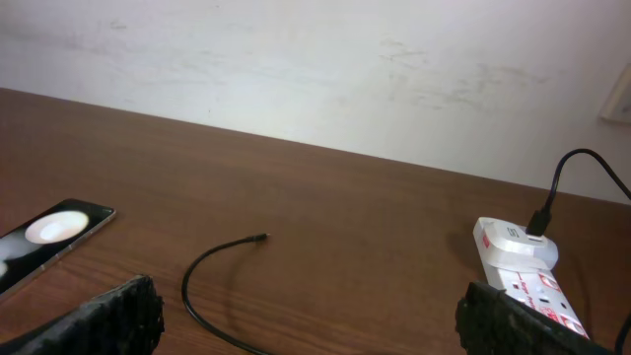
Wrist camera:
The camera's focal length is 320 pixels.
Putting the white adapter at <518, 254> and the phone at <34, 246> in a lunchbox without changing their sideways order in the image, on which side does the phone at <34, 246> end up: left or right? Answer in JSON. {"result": "left"}
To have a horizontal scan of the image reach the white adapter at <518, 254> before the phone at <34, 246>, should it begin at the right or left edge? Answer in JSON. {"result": "right"}
